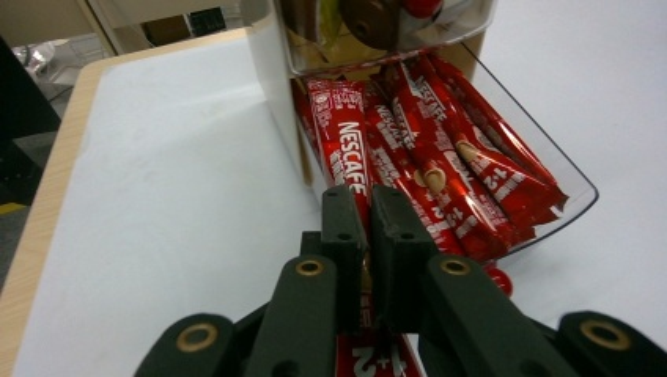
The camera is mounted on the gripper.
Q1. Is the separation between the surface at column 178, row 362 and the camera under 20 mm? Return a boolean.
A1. false

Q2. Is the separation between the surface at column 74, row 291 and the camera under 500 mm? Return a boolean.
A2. true

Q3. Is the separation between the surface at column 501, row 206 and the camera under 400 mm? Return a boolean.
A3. true

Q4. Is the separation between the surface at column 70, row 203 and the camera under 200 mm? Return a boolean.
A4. false

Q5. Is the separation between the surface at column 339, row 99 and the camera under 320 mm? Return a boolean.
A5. true

